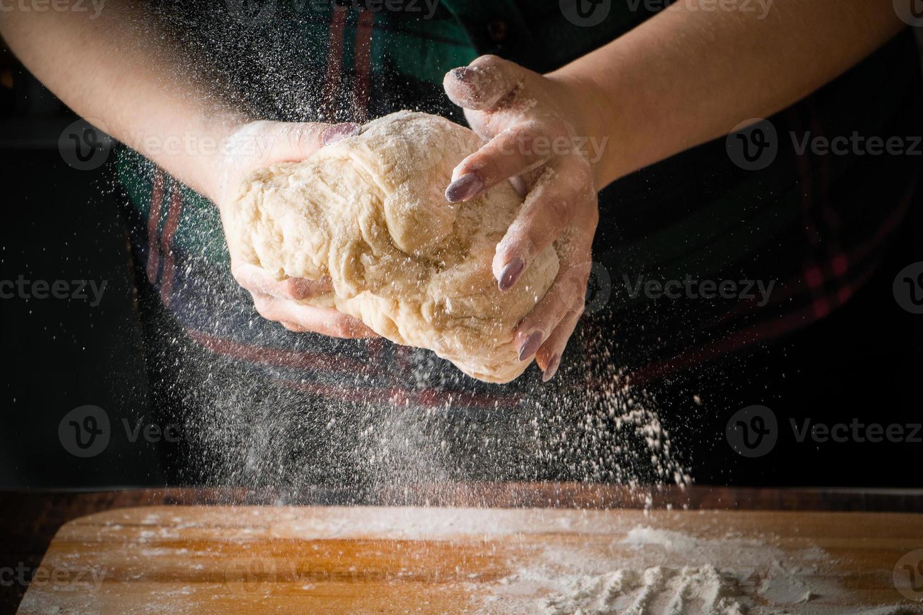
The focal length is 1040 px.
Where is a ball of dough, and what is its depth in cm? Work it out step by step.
Pixel: (397, 241)
Edges: (261, 169), (527, 312)
Apparent span = √((527 − 261)² + (312 − 169)²) = 302 px
Real span ≈ 16.5 cm
Distance = focal length × real span ÷ apparent span = 1040 × 16.5 ÷ 302 = 56.8 cm
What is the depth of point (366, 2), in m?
0.76
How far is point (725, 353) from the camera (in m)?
0.80
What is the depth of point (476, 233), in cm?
57.3
